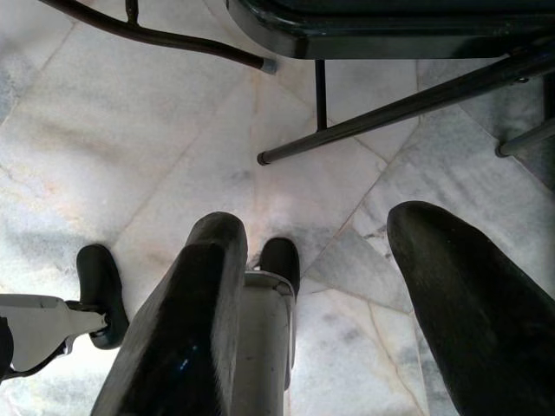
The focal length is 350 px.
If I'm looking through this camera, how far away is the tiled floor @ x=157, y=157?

approximately 650 mm

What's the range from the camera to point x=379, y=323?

approximately 632 mm

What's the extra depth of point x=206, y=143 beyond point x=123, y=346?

approximately 581 mm

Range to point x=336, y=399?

approximately 633 mm

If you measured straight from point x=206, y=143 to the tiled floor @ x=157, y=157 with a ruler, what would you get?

approximately 97 mm

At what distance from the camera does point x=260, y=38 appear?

approximately 242 mm

